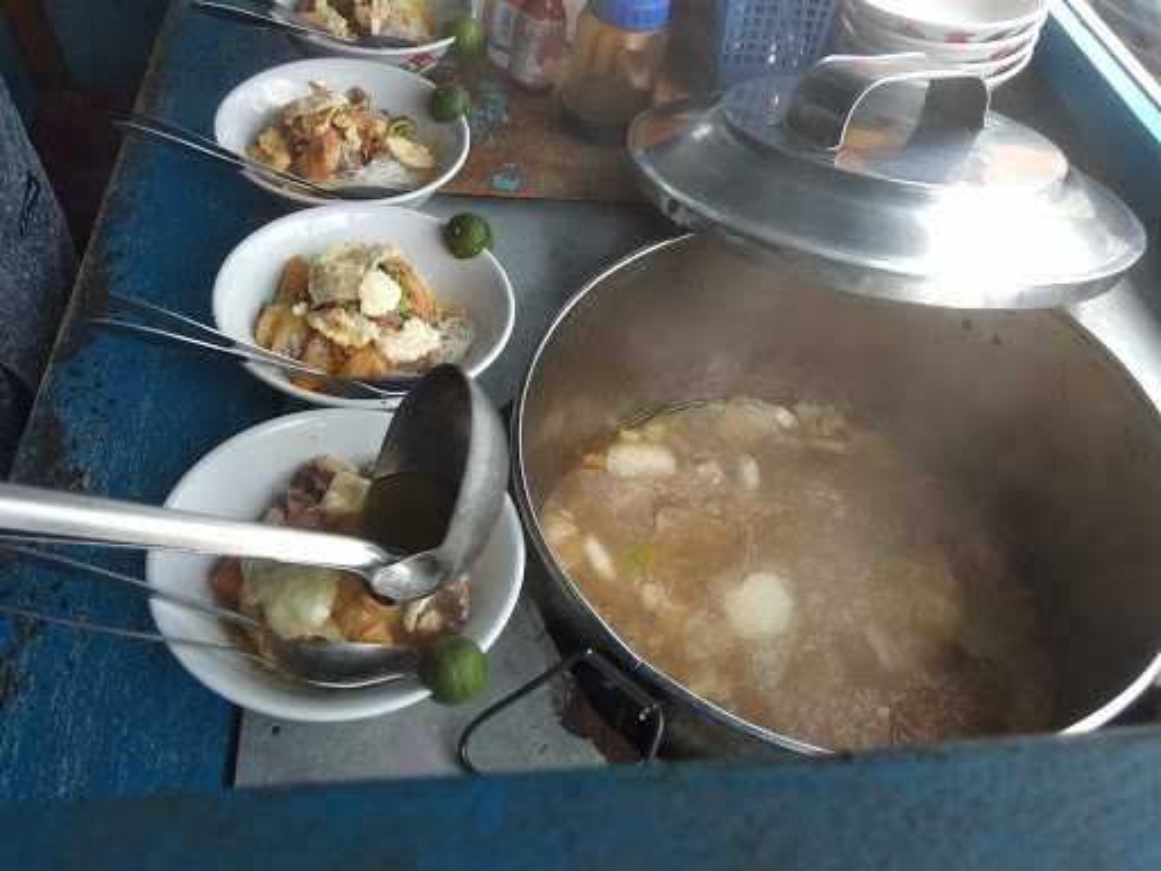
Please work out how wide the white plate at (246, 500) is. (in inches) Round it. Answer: Around 7 inches across.
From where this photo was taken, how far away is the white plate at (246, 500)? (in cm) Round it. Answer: It's 72 centimetres away.
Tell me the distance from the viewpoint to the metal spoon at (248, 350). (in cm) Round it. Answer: It's about 78 centimetres away.
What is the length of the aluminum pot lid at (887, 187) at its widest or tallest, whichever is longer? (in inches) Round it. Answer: Roughly 11 inches at its longest.
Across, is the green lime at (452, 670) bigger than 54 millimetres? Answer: no
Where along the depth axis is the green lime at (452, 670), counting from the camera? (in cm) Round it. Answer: The green lime at (452, 670) sits about 64 centimetres away.
